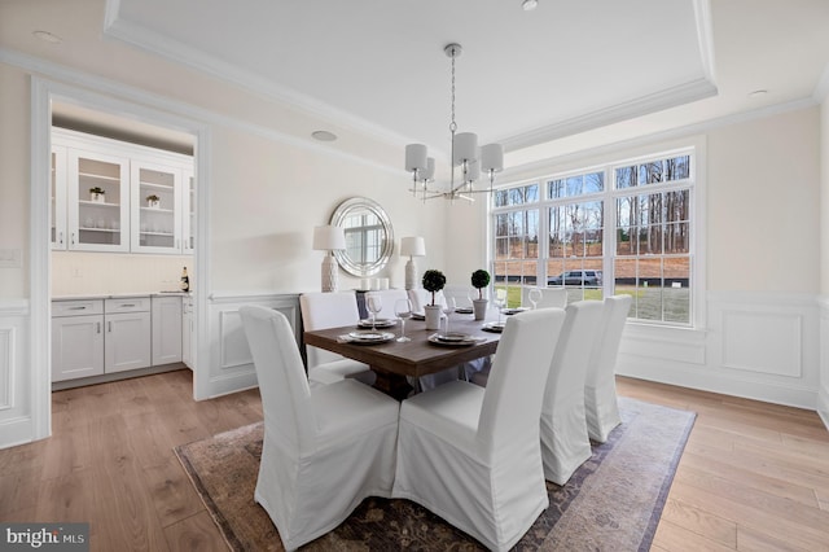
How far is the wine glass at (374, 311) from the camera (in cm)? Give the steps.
Opposite edges: (369, 291), (375, 330)
Real span ~ 24.3 cm
Span in pixels = sqrt((375 - 369)**2 + (330 - 291)**2) = 39 px
Focal length ~ 350 px
Depth = focal length * real span / span in pixels = 350 * 24.3 / 39 = 218.1 cm
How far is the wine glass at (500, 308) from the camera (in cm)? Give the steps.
Opposite edges: (501, 288), (499, 324)
Real span ~ 26.2 cm
Span in pixels = sqrt((501 - 499)**2 + (324 - 288)**2) = 36 px
Depth = focal length * real span / span in pixels = 350 * 26.2 / 36 = 254.7 cm
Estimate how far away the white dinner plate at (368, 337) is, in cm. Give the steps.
Opposite edges: (347, 337), (394, 337)
Real span ~ 26.1 cm
Span in pixels = 394 - 347 = 47 px
Depth = focal length * real span / span in pixels = 350 * 26.1 / 47 = 194.4 cm
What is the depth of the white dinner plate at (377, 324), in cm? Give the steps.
Opposite edges: (356, 324), (396, 324)
Real span ~ 27.4 cm
Span in pixels = 396 - 356 = 40 px
Depth = focal length * real span / span in pixels = 350 * 27.4 / 40 = 239.8 cm
